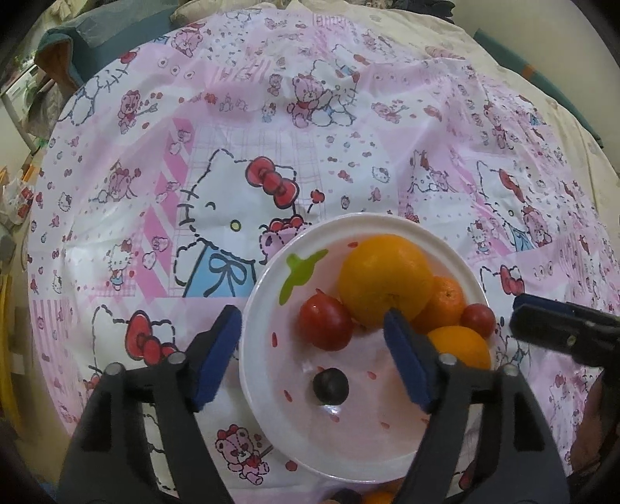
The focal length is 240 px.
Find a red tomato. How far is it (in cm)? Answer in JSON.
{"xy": [326, 324], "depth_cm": 14.2}
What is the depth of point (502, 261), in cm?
19.5
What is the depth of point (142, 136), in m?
0.168
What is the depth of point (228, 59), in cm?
25.4
